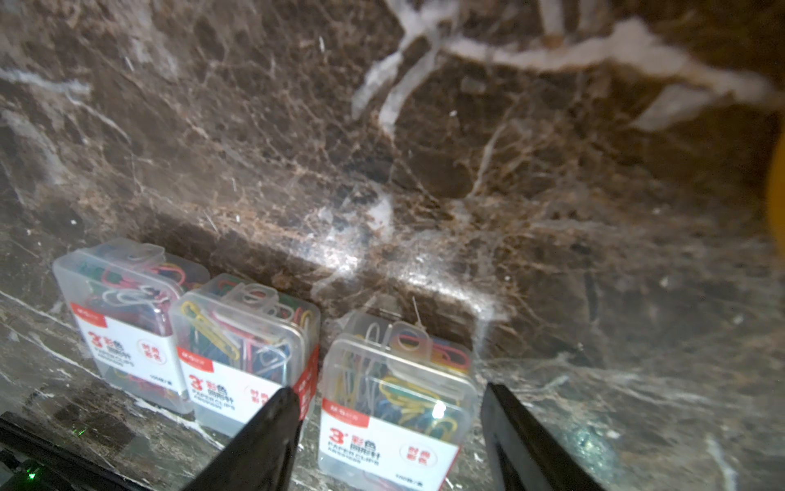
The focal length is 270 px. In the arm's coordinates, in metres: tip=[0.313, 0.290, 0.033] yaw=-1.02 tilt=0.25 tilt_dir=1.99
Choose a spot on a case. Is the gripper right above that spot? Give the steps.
Case: at (121, 280)
Going straight down, the gripper lands at: (393, 400)
Offset right in the image ≈ -0.109 m
Offset up in the image ≈ 0.029 m
Image right, in the arm's axes = (cos(yaw), sin(yaw)) = (cos(-1.02), sin(-1.02)) = (0.523, -0.852)
Image up, in the arm's axes = (-sin(yaw), cos(yaw)) = (0.852, 0.523)
Move = offset right × image right + offset up × image up = -0.109 × (0.523, -0.852) + 0.029 × (0.852, 0.523) = (-0.032, 0.108) m
New position = tip + move = (0.313, 0.290) + (-0.032, 0.108) = (0.281, 0.398) m
Length of the move = √((-0.032)² + 0.108²) = 0.113 m
Lined up (within 0.02 m)? 0.113 ≥ 0.02, so no
